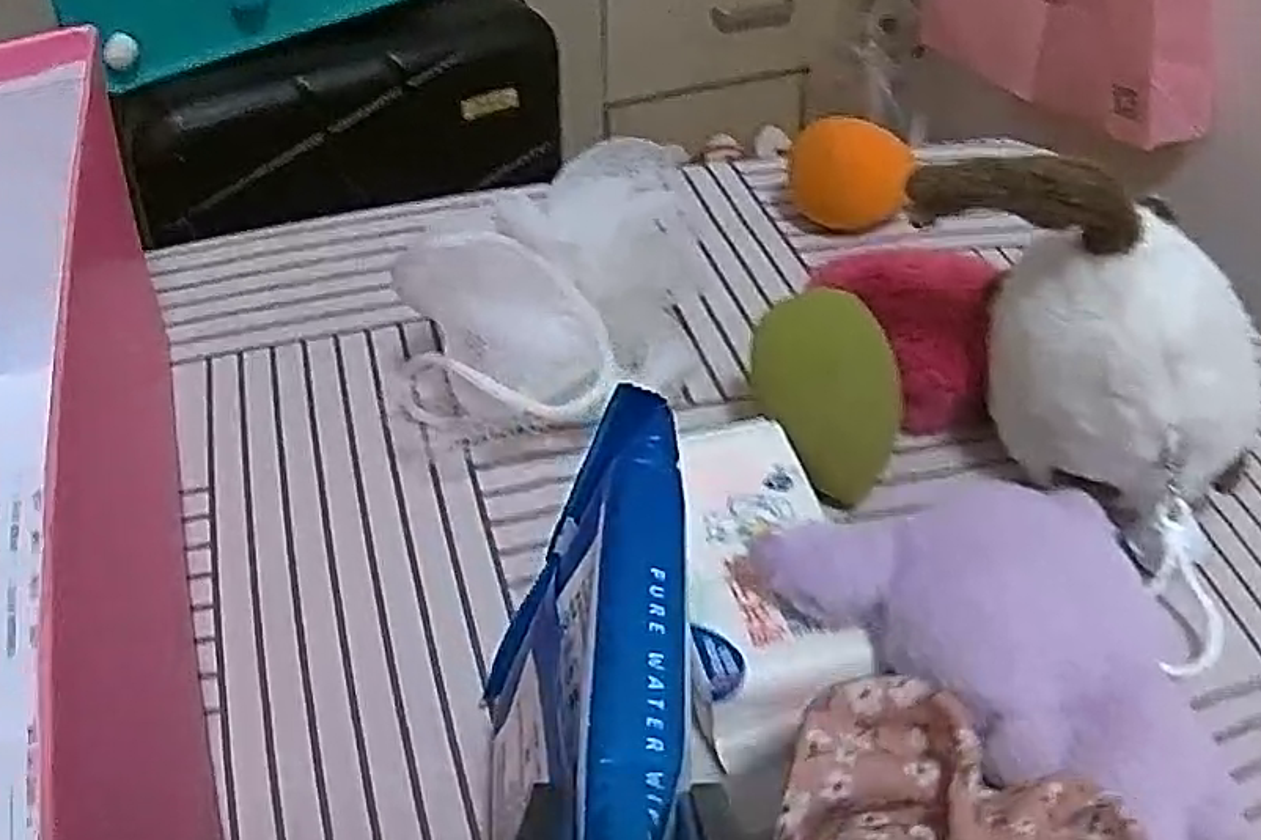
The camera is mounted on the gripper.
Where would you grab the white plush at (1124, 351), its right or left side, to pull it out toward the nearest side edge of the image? right
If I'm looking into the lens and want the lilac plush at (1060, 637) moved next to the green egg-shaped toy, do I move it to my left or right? right
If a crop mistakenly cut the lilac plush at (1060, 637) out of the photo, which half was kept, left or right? left
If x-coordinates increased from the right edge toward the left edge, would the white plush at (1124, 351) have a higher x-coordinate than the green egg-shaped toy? no
